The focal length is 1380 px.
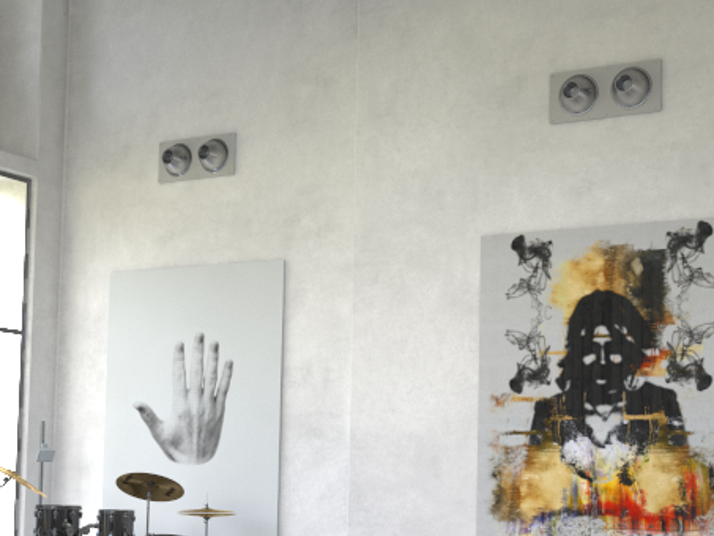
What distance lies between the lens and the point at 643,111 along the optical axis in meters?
12.2

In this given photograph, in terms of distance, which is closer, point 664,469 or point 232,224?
point 664,469

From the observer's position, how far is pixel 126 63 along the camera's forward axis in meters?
15.9

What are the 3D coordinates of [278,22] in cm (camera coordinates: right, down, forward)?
(-84, -258, 1492)

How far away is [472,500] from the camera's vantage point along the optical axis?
1249 cm

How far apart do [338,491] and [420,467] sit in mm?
1260

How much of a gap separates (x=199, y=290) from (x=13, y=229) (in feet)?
76.9

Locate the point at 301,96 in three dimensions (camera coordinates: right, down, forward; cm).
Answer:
(-58, -177, 1463)

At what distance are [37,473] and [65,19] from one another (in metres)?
5.30

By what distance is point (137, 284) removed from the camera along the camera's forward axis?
1536 cm

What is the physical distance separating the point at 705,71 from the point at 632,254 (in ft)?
5.41

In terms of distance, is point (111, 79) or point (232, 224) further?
point (111, 79)

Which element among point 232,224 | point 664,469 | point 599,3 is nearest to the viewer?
point 664,469

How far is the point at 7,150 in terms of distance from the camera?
52.8 ft

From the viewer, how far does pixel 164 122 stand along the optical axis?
15529 millimetres

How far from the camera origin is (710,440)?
37.6ft

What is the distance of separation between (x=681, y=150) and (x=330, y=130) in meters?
3.90

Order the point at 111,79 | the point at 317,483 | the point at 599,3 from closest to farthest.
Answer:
the point at 599,3 → the point at 317,483 → the point at 111,79

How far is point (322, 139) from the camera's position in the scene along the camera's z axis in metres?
14.4

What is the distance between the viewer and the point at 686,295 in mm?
11752

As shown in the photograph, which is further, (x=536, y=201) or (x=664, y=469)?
(x=536, y=201)

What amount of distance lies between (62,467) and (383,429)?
447 centimetres

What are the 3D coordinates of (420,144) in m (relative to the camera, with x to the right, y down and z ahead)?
(0.60, -1.16, 13.30)
